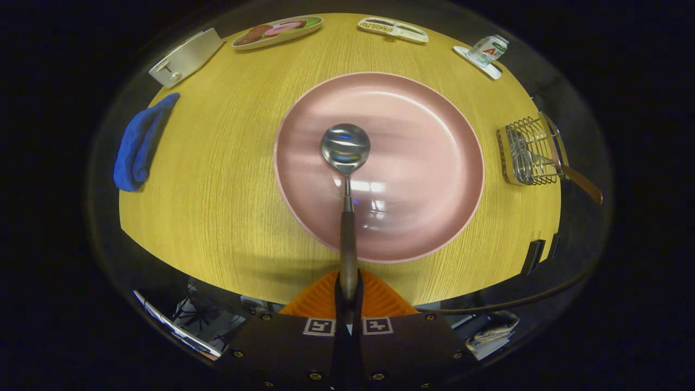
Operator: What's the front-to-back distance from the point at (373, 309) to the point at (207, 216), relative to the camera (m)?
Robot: 0.059
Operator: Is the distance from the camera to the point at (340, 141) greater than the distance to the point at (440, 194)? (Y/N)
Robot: N
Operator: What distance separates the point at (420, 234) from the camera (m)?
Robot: 0.155
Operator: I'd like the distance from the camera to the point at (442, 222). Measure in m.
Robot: 0.156
